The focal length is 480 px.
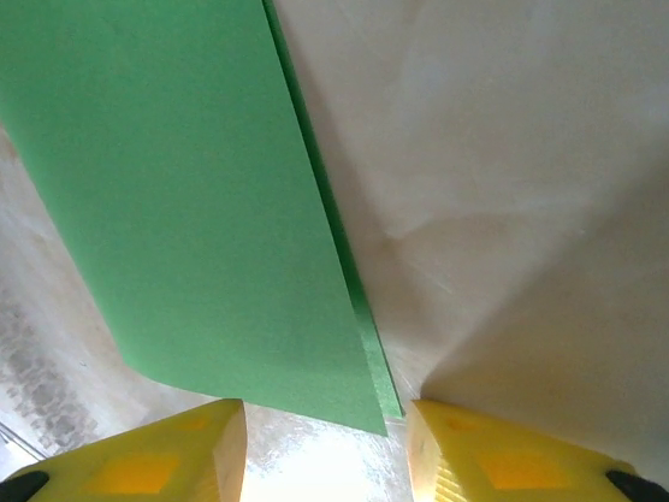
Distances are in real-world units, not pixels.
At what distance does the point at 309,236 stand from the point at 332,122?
0.02 meters

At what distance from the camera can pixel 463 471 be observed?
0.213 feet

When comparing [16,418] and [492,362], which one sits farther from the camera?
[16,418]

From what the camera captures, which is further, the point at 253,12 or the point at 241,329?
the point at 241,329

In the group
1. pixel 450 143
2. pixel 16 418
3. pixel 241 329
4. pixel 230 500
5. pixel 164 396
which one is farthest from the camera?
pixel 16 418

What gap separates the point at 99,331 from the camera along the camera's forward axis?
17.7 centimetres

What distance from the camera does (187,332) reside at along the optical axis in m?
0.13

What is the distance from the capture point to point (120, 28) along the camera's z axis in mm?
83

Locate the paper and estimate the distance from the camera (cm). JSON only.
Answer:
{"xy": [170, 165], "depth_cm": 9.6}

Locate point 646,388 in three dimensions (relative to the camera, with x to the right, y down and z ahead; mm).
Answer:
(42, 18, 64)

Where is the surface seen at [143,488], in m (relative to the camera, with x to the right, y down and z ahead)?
(-0.029, 0.037, 0.072)

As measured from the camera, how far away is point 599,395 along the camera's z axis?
0.07 m

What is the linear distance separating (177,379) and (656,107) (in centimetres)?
14.9

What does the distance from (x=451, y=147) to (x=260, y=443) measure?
4.64 inches

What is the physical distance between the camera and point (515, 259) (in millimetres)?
64

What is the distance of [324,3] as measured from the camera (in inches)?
2.36

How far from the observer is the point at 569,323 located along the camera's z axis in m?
0.07
